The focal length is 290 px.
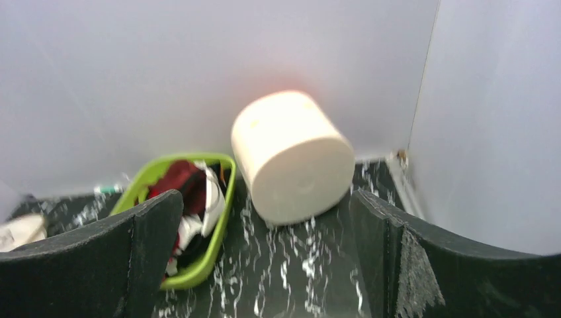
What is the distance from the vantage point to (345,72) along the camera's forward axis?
64.0 centimetres

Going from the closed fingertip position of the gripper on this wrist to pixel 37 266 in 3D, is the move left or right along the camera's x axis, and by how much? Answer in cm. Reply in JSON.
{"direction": "left", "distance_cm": 4.1}

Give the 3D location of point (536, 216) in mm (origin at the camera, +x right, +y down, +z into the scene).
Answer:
(317, 68, 351)

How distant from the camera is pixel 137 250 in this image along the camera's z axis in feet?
0.324

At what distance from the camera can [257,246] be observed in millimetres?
644

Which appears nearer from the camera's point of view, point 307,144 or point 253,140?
point 307,144

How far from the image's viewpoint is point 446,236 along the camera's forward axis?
8.5cm

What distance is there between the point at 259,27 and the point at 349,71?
0.712ft

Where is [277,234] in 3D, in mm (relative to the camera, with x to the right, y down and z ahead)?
(-8, 166, 660)

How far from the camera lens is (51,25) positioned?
566mm

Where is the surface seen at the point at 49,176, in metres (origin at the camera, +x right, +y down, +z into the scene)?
(-0.692, 0.044, 0.848)

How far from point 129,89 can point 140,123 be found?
0.310 feet

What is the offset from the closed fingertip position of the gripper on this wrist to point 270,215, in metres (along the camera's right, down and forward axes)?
(-0.013, 0.096, 0.459)

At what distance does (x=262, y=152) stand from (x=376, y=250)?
0.414 meters

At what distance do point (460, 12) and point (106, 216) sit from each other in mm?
921

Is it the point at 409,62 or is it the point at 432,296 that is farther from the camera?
the point at 409,62

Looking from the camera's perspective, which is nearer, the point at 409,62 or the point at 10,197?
the point at 409,62

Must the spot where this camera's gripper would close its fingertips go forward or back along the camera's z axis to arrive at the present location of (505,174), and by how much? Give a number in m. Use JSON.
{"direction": "forward", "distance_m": 0.250}

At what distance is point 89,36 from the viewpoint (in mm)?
583

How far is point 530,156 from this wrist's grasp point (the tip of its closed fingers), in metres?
0.379

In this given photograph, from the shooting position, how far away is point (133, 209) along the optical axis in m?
0.109

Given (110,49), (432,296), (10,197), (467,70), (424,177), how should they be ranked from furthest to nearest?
(10,197)
(424,177)
(110,49)
(467,70)
(432,296)

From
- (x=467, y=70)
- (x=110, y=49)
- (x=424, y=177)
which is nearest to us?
(x=467, y=70)

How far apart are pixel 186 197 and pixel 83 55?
378 millimetres

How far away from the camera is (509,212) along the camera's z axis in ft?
1.304

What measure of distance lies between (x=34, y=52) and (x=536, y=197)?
0.916 metres

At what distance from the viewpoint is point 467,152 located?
1.604 ft
